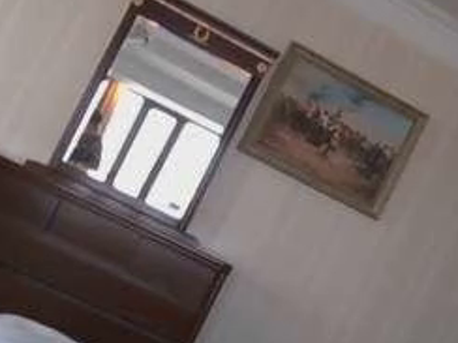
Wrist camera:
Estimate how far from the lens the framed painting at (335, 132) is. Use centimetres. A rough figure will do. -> 376 cm.
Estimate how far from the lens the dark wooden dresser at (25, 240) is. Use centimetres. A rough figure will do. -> 303 cm.
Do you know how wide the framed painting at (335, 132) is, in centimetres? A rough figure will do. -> 81 cm.
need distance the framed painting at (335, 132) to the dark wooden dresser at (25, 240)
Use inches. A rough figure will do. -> 62 in.
